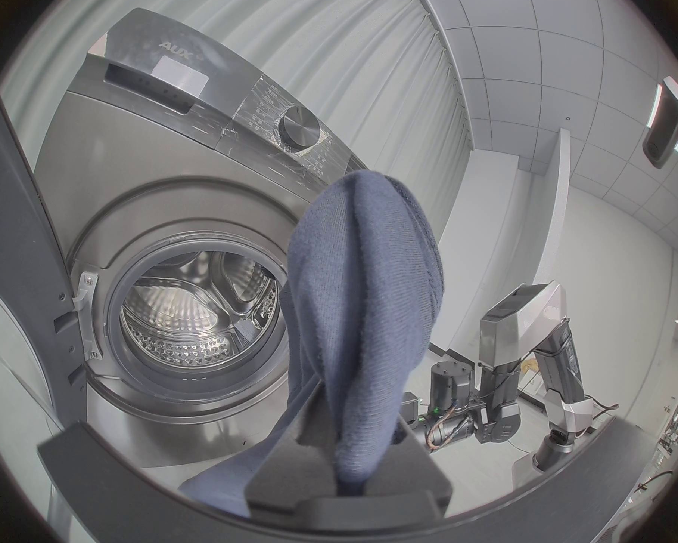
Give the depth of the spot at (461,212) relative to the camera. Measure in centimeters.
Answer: 222.8 cm
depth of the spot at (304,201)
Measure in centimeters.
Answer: 28.6 cm
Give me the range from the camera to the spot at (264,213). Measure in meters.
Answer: 0.261 m
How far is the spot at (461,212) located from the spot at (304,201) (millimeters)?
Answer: 2654 mm
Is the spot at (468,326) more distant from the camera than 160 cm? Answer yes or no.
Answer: Yes
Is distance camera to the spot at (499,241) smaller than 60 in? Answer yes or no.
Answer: No
